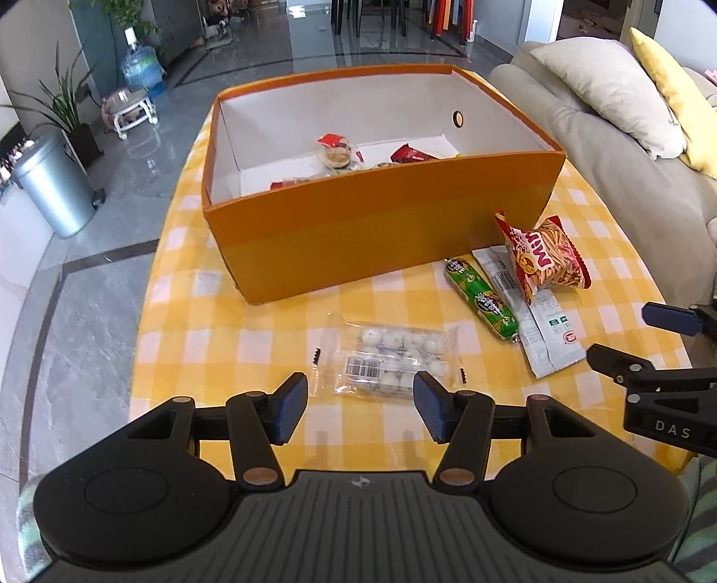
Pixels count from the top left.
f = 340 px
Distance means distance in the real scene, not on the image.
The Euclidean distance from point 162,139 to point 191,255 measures 141.9 centimetres.
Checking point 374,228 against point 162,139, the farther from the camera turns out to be point 162,139.
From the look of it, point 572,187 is 38.0 centimetres from the camera.
